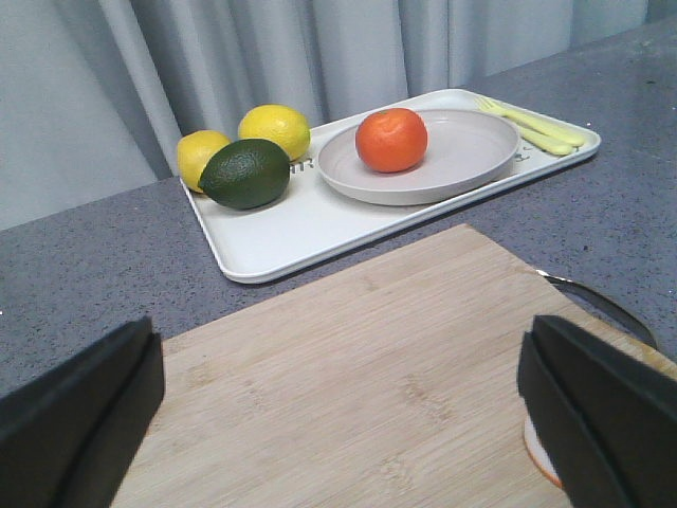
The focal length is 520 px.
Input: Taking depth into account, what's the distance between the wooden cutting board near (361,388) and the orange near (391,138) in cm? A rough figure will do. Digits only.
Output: 27
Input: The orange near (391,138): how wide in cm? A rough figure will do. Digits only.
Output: 7
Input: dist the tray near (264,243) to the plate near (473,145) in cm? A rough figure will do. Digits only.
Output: 25
